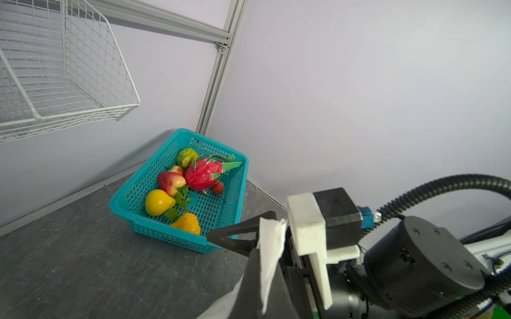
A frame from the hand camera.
Input: If you read the photo like a line of Hebrew text, does the yellow pear-shaped fruit near (157, 202) come after or before the middle? Answer in JSON.
Output: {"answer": "after"}
Input: Suppose the image is mirrored so that its top and bottom trade places. Is the red-yellow fruit near (169, 182) then on the right or left side? Answer in JSON.
Output: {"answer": "left"}
